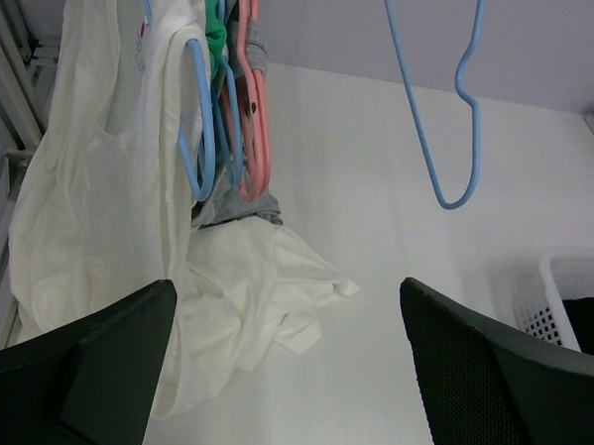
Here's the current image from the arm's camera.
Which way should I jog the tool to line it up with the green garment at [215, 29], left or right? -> Left.
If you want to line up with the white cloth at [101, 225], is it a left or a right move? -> Left.
